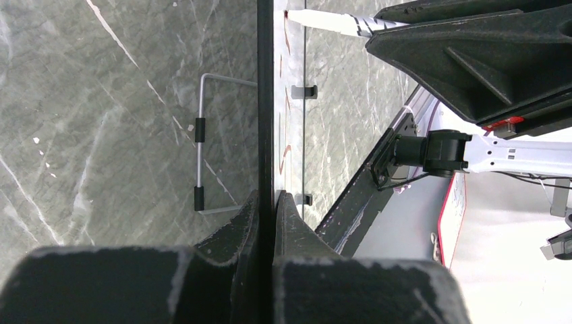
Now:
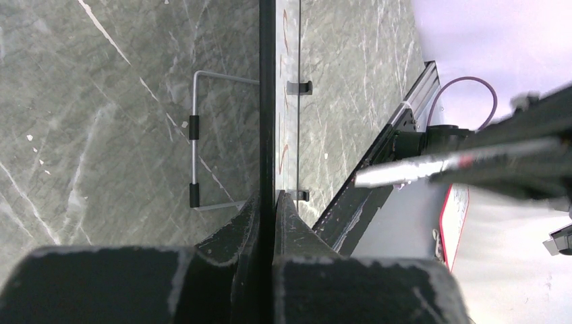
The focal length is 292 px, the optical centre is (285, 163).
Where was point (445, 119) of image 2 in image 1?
[445, 123]
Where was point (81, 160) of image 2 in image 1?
[87, 164]
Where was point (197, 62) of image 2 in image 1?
[204, 65]
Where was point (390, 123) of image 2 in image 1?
[391, 128]
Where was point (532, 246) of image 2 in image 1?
[528, 249]
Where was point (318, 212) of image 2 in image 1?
[320, 216]
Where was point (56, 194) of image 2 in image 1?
[62, 198]
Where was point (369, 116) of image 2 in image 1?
[372, 120]
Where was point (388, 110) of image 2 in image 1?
[389, 114]
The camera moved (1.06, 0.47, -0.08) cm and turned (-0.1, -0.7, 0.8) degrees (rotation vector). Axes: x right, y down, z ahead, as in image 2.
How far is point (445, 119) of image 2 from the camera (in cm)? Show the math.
In image 1: (445, 123)
Lens distortion: small
Without the rotation = (445, 123) rotated by (0.1, 0.7, -0.8) degrees = (449, 120)
Shift in x = 449 - 445 = 4 px, too small to triangulate
Estimated depth ≈ 83.7 cm
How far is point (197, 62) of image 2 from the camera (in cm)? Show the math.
In image 1: (204, 65)
Lens distortion: small
Without the rotation = (204, 65) rotated by (0.1, 0.7, -0.8) degrees = (206, 66)
Shift in x = 206 - 197 = 9 px, too small to triangulate
Estimated depth ≈ 31.6 cm
